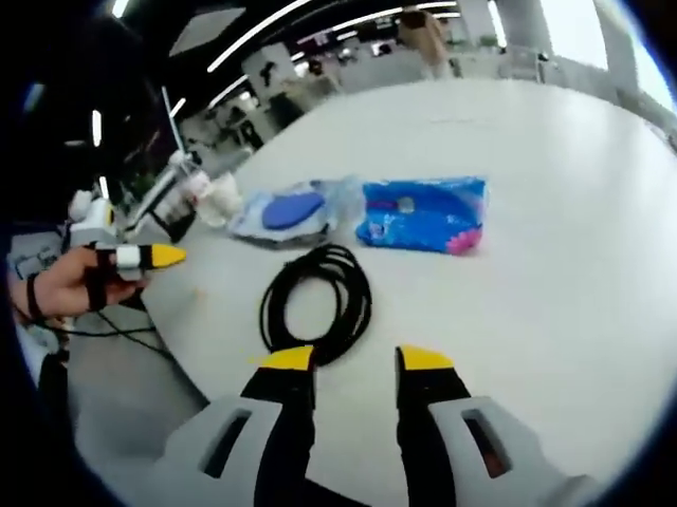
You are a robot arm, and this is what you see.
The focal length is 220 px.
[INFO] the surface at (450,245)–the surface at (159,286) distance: 55 cm
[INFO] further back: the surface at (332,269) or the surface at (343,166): The surface at (343,166)
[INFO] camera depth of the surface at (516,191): 20 cm
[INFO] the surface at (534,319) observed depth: 12 cm
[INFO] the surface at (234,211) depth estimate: 35 cm
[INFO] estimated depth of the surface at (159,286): 37 cm
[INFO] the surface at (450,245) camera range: 19 cm
